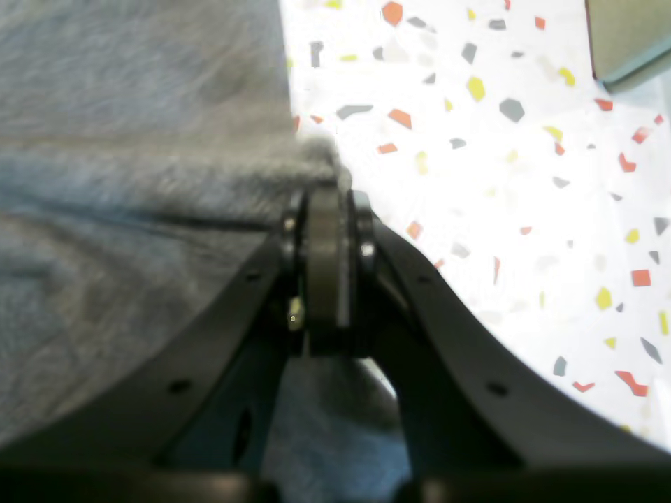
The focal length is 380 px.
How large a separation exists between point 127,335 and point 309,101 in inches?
5.22

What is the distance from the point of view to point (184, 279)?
0.145m

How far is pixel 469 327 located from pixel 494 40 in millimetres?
202

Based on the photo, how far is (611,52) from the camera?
0.208 m

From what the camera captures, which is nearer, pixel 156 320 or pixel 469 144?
pixel 156 320

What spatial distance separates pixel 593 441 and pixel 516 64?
0.218m

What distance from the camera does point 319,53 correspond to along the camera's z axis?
0.193 meters

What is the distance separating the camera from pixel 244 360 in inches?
2.71

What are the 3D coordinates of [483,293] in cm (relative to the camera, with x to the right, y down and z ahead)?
(7.5, 2.2, 19.5)

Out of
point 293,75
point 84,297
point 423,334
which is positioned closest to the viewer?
point 423,334

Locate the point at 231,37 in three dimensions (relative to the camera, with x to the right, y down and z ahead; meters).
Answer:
(-0.046, -0.094, 0.168)

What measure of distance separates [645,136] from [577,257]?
87mm

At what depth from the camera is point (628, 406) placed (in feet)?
0.654

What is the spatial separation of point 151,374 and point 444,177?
171 millimetres

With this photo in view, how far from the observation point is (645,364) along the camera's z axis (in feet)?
0.666

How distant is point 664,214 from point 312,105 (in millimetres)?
206

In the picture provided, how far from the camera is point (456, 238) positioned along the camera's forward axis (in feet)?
0.641

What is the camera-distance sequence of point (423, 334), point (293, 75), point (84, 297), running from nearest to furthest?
point (423, 334), point (84, 297), point (293, 75)

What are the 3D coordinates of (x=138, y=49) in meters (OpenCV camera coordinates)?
(-0.081, -0.083, 0.157)

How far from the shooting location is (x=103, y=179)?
140 mm

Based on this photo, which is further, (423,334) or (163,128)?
(163,128)

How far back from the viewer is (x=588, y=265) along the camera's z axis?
0.205m

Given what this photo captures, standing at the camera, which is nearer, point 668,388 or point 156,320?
point 156,320
